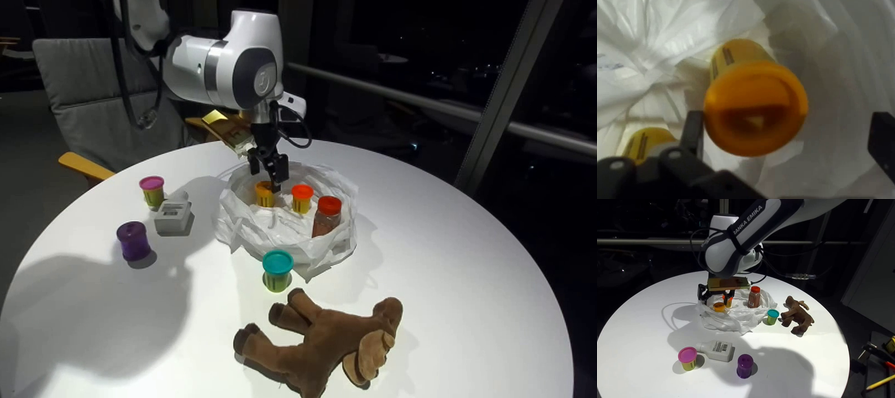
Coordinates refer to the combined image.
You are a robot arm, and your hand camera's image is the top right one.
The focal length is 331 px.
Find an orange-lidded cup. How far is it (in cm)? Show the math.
Location: (756, 109)
Opposite edges: (714, 142), (780, 64)
Size in the image = √((780 − 714)² + (142 − 64)²) = 102 px
Physical size ≈ 4.8 cm
Depth = focal length × physical size / size in the image = 331 × 4.8 / 102 = 15.6 cm
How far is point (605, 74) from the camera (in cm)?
19.0
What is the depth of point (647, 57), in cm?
18.6
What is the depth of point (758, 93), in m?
0.151
